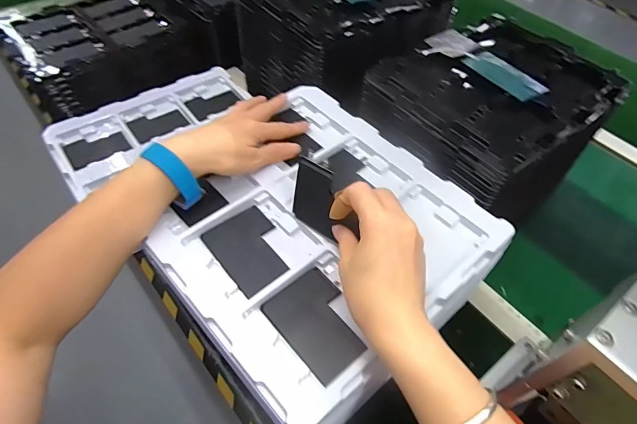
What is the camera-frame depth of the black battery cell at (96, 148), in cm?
60.0
